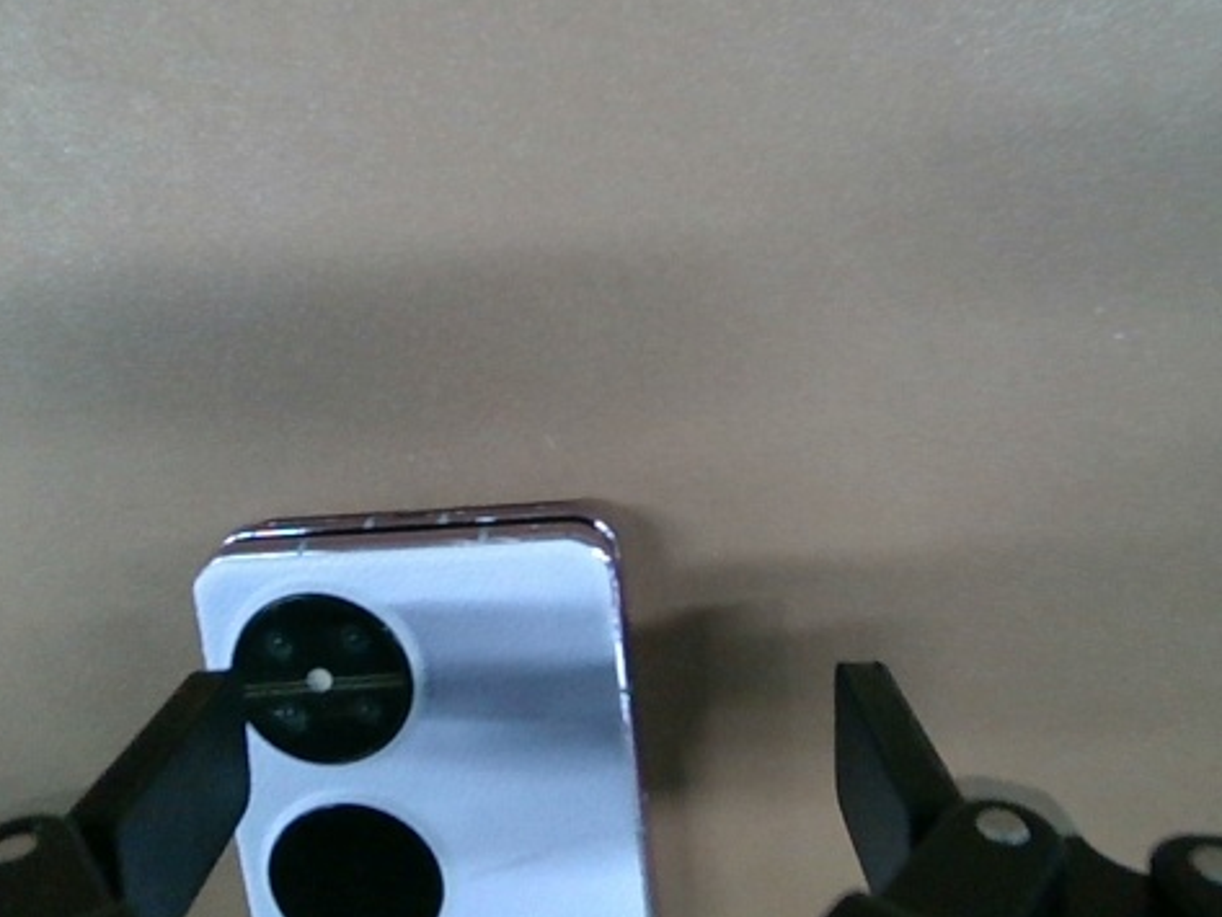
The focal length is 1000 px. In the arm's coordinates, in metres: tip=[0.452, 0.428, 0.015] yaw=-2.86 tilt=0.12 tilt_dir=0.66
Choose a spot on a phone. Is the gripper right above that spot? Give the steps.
Phone: at (427, 659)
Spot straight below the gripper: (544, 679)
Gap right in the picture ≈ -0.020 m
Gap up in the picture ≈ 0.003 m
Picture right, in the arm's axes = (cos(yaw), sin(yaw)) = (cos(-2.86), sin(-2.86)) = (-0.961, -0.278)
Picture up, in the arm's axes = (-sin(yaw), cos(yaw)) = (0.278, -0.961)
Move = gap right × picture right + gap up × picture up = -0.020 × (-0.961, -0.278) + 0.003 × (0.278, -0.961) = (0.020, 0.003) m
Goal = tip + move = (0.452, 0.428) + (0.020, 0.003) = (0.472, 0.431) m
Length of the move = √(0.020² + 0.003²) = 0.02022 m
Lined up (within 0.02 m)? 0.02022 ≥ 0.02, so no
